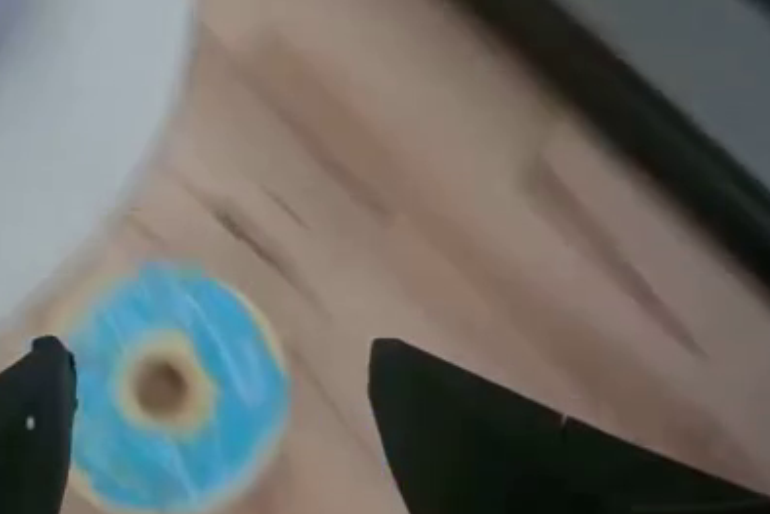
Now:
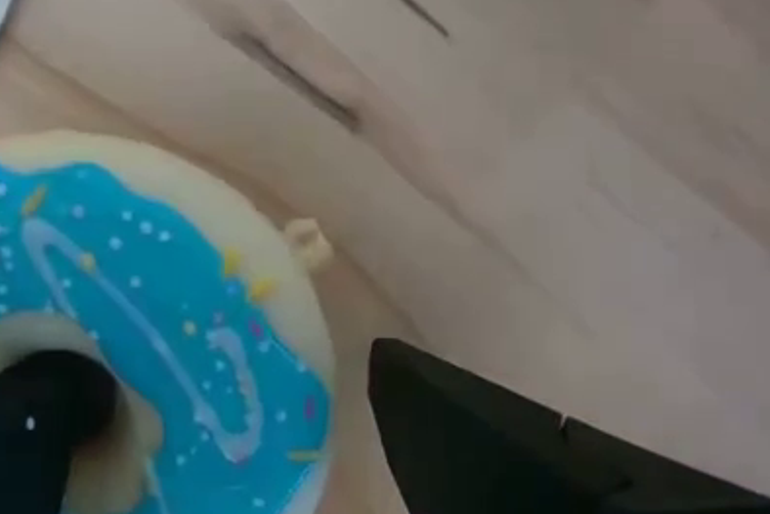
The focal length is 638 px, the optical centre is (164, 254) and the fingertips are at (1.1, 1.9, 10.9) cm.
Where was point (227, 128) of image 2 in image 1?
[218, 259]
